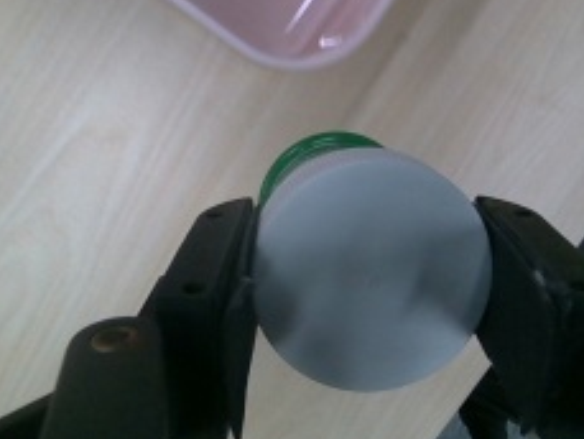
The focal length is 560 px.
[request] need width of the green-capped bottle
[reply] 4.0 centimeters.
